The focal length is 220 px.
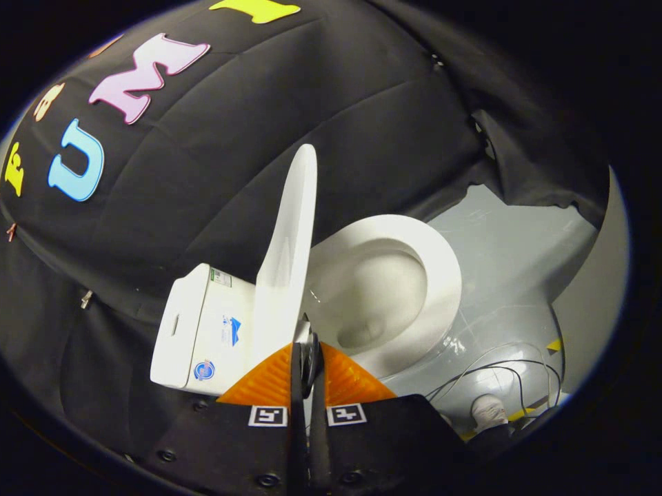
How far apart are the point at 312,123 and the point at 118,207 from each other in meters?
0.711

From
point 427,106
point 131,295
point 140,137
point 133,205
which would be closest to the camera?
point 140,137

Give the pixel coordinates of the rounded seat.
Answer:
(409, 241)

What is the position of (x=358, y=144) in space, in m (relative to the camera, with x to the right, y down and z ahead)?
(0.100, -0.393, 0.659)

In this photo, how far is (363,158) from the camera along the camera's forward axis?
0.705 meters

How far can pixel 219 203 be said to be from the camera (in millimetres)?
633

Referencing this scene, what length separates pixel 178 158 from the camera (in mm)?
475

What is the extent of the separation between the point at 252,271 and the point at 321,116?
2.388 ft

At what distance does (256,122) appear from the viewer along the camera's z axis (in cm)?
49.9

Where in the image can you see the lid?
[290, 255]

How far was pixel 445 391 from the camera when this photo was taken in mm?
437

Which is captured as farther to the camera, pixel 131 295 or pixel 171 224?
pixel 131 295

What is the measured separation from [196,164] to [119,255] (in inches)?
21.50

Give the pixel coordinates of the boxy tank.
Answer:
(198,334)

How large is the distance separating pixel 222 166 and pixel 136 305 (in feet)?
2.908

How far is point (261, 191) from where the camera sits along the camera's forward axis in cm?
66.2

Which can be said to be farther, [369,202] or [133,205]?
[369,202]

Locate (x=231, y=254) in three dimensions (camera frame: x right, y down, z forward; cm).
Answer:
(-37.7, 2.8, 78.5)

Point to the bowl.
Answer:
[374,303]

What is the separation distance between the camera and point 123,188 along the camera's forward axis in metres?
0.433

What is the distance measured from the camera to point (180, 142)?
44.4 centimetres
